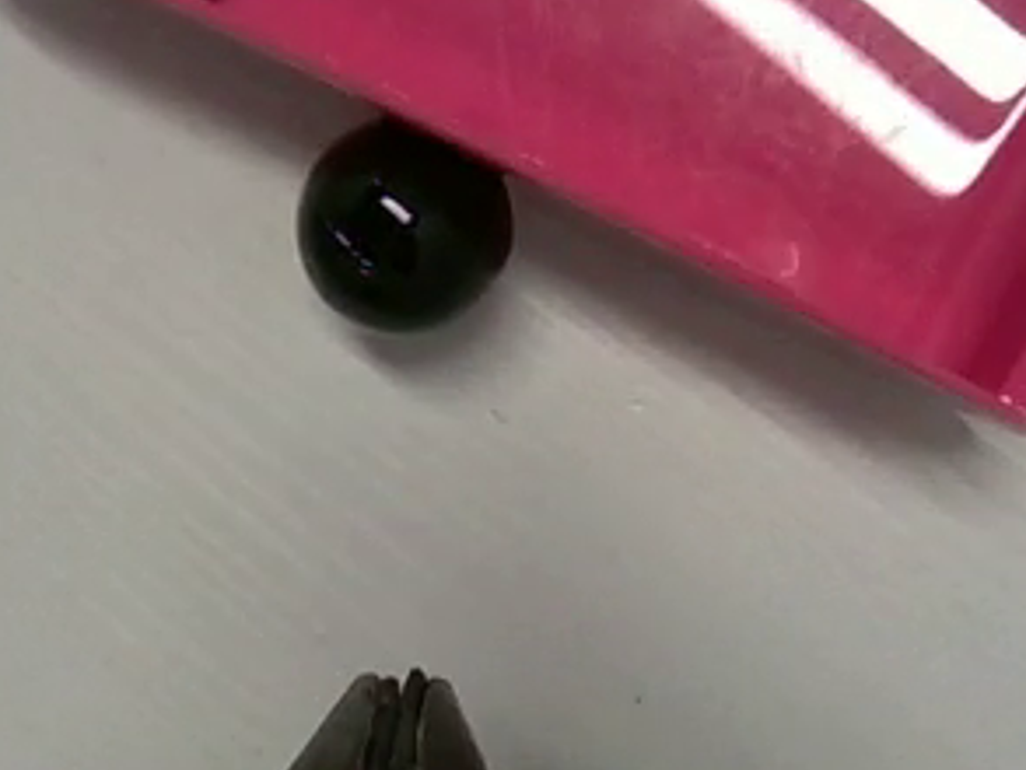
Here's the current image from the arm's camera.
Estimate the distance from the camera to the black knob seen at (407, 218).
0.184 m.

Planning a pinch grasp: is the black knob seen at (407, 218) narrower than the 0.01 m finger gap? Yes or no?
No.

